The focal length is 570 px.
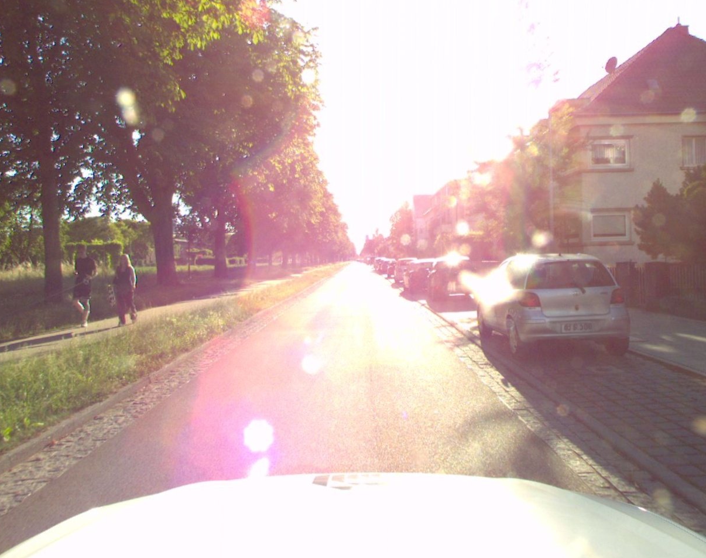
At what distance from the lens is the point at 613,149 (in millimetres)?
24213

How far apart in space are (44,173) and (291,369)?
575 inches

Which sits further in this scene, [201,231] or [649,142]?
[201,231]

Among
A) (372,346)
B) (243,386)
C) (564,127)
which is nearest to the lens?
(243,386)

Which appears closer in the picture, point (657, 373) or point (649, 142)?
point (657, 373)

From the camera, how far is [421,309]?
16.4 m

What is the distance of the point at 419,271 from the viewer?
79.5 ft

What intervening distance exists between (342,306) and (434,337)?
7117mm

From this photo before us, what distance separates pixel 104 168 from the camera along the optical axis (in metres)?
23.3

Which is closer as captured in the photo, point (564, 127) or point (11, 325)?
point (11, 325)

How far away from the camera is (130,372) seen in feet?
23.9

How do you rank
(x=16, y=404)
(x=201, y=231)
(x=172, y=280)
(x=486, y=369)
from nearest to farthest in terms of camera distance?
1. (x=16, y=404)
2. (x=486, y=369)
3. (x=172, y=280)
4. (x=201, y=231)

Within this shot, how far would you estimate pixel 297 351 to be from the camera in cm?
919

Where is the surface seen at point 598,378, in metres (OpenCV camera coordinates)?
(2.90, 1.15, 6.78)

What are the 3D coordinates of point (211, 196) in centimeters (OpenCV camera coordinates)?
(-813, -472, 3246)

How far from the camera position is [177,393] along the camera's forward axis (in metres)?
6.53

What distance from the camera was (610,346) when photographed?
27.6 ft

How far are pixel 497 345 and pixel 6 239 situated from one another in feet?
164

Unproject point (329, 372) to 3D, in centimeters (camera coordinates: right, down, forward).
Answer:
(-30, 119, 739)

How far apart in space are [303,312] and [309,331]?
4.20 metres

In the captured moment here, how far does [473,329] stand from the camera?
11505mm

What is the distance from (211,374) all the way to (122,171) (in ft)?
59.8

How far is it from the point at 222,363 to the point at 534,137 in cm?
1983
